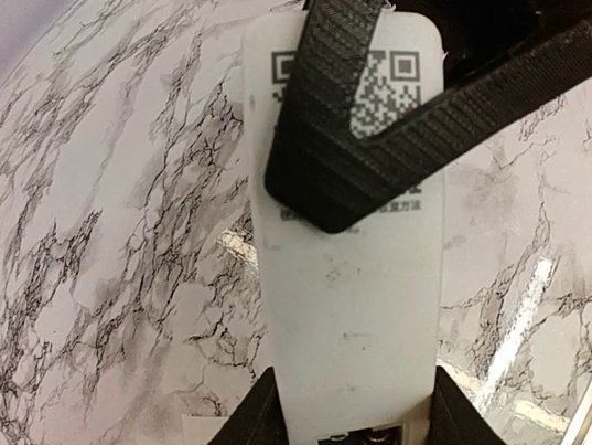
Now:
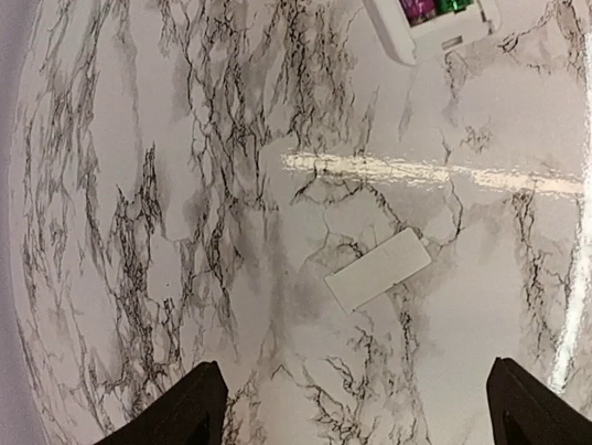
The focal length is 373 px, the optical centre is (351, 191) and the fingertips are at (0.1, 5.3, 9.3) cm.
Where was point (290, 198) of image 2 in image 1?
[185, 337]
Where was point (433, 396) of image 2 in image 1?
out of view
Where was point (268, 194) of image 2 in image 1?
[169, 323]
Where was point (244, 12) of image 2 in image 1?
[230, 151]
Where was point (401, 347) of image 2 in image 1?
out of view
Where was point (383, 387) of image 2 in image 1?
out of view
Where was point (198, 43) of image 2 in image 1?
[181, 151]
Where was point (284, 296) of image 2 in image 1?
[144, 407]
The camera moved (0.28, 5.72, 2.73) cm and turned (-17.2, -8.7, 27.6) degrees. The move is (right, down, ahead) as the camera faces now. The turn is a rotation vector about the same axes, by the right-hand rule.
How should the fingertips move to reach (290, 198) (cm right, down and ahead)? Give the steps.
In image 1: (185, 337)
Lens distortion: too large to triangulate
Depth ~ 23.0 cm
Right of the camera = (x - centre x) * depth / focal length = (290 - 351) * 23.0 / 373 = -3.8 cm
Down from the camera = (y - centre y) * depth / focal length = (198 - 191) * 23.0 / 373 = 0.4 cm
Offset = (right, down, depth) - fingertips = (-3.8, 0.4, 23.0) - (0.1, 5.3, 9.3) = (-3.9, -4.9, 13.7) cm
Would closing now pinch that exact spot? no
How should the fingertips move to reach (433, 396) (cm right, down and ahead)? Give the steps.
In image 1: out of view, so can't triangulate
Depth ~ 20.3 cm
Right of the camera ~ 5.1 cm
Down from the camera ~ 12.7 cm
Offset = (right, down, depth) - fingertips = (5.1, 12.7, 20.3) - (0.1, 5.3, 9.3) = (5.0, 7.4, 11.0) cm
Would closing now pinch that exact spot? no
